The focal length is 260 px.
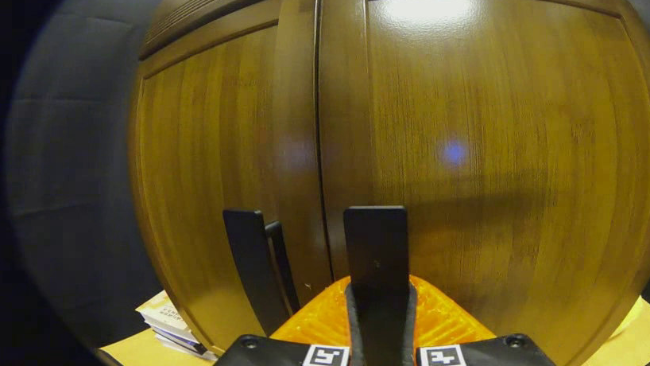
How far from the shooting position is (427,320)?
8.5cm

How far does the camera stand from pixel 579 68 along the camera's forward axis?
83 mm

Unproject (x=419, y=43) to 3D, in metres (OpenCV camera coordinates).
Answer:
(0.052, -0.095, 0.124)

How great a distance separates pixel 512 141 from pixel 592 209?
0.081 m

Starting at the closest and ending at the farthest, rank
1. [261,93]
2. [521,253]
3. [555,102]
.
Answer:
[555,102] → [521,253] → [261,93]

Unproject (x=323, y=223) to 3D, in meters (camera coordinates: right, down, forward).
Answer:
(-0.002, 0.029, 0.163)

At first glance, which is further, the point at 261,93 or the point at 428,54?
the point at 261,93

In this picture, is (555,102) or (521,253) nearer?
(555,102)

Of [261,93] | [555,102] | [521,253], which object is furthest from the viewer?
[261,93]

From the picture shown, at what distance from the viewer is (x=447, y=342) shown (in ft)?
0.219

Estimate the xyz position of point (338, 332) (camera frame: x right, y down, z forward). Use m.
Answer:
(0.001, 0.066, 0.084)

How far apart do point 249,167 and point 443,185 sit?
5.21 inches

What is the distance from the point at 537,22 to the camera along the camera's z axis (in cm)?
8.9

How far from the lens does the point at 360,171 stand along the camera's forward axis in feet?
0.487

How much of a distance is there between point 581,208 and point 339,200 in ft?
0.515

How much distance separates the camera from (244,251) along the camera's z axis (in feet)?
0.485

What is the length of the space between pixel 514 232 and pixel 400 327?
0.311 feet

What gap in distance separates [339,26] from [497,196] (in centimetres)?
15.8

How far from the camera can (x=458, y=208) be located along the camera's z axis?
0.130m

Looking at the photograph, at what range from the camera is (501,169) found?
4.61 inches

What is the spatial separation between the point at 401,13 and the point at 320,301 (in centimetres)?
19.2

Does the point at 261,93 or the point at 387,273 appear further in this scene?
the point at 261,93

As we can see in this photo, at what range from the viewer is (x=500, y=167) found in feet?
0.385
